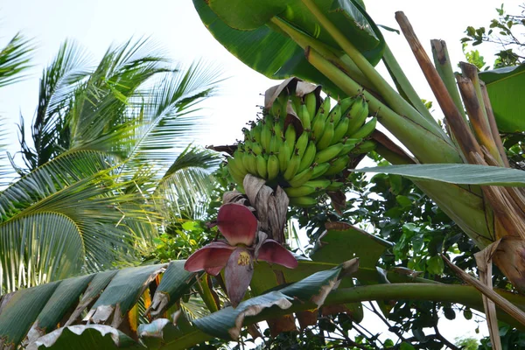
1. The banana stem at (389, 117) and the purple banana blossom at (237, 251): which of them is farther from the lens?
banana stem
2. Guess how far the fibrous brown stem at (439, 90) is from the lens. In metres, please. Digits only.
2.659
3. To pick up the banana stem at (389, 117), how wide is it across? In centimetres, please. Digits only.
9.6
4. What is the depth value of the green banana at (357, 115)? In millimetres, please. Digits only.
2684
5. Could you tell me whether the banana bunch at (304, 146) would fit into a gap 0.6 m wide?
Yes.
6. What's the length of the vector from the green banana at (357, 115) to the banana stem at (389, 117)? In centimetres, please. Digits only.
11.3
